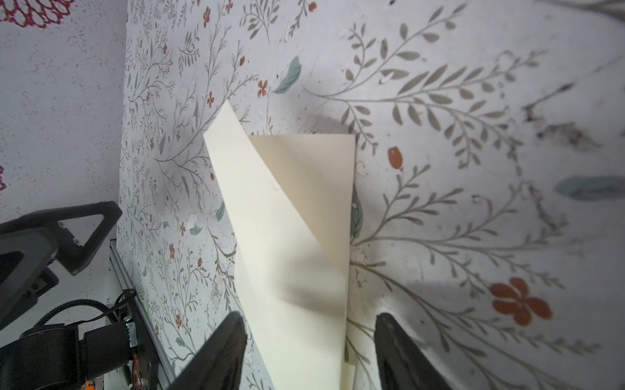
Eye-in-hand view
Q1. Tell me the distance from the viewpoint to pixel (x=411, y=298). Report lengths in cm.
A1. 10.1 cm.

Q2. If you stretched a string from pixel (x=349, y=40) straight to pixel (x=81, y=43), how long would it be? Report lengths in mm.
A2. 661 mm.

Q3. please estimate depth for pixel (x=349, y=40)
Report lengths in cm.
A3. 12.0 cm.

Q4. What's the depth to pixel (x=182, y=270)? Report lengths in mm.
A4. 273 mm.

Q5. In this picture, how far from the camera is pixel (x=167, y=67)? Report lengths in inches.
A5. 12.2 in.

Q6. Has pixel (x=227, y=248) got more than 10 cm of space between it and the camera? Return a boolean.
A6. True

